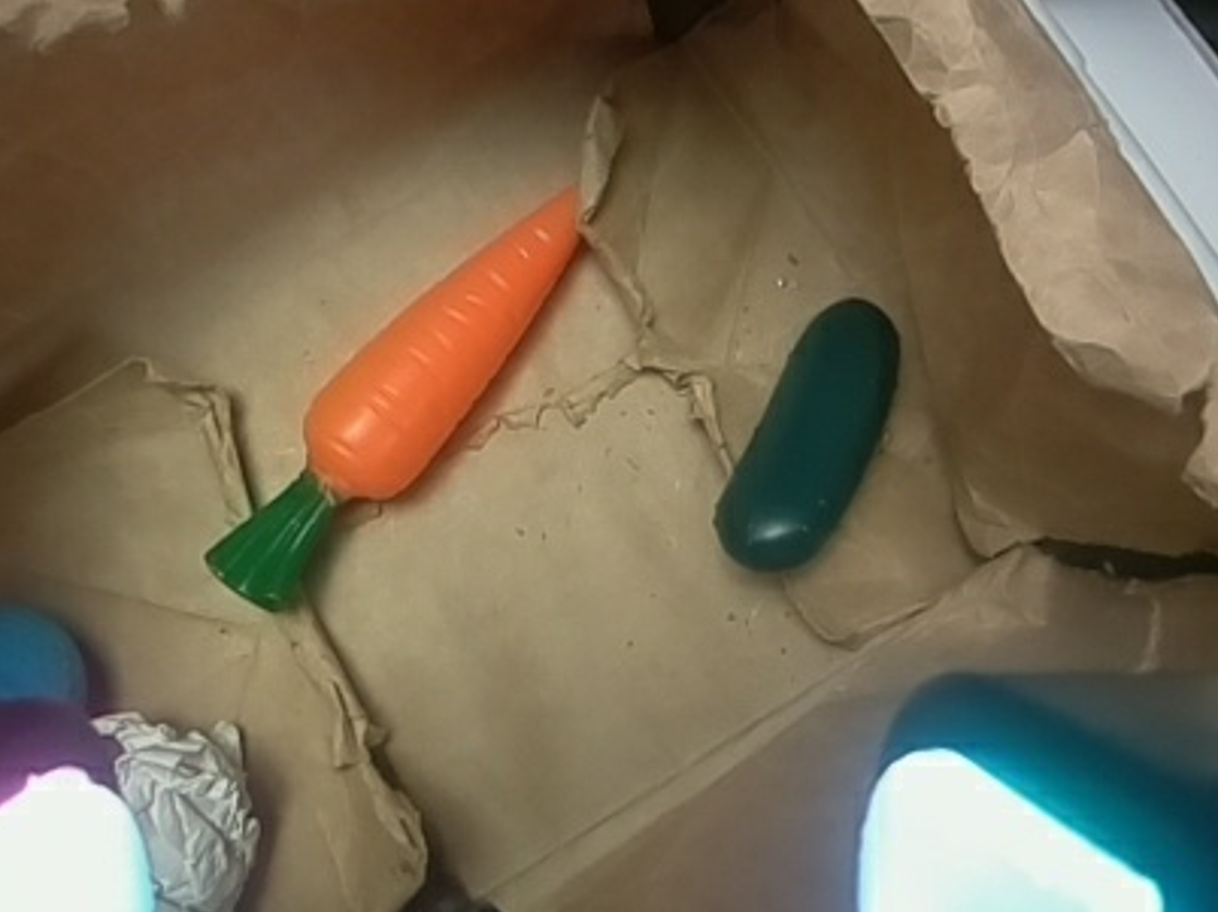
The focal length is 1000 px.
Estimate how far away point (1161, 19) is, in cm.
24.6
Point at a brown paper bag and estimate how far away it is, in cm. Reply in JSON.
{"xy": [153, 13], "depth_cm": 15.8}
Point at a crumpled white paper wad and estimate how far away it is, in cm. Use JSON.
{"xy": [189, 780], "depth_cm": 19.2}
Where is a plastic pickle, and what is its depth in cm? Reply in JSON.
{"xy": [813, 434], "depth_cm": 20.6}
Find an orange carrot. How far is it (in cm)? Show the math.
Location: (443, 346)
Opposite edges: (224, 581), (578, 227)
Size in the image = √((578 − 224)² + (581 − 227)²) = 501 px
Physical size ≈ 11.0 cm
Depth = focal length × physical size ÷ size in the image = 1000 × 11.0 ÷ 501 = 22.0 cm
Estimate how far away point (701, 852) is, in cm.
20.3
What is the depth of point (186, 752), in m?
0.194
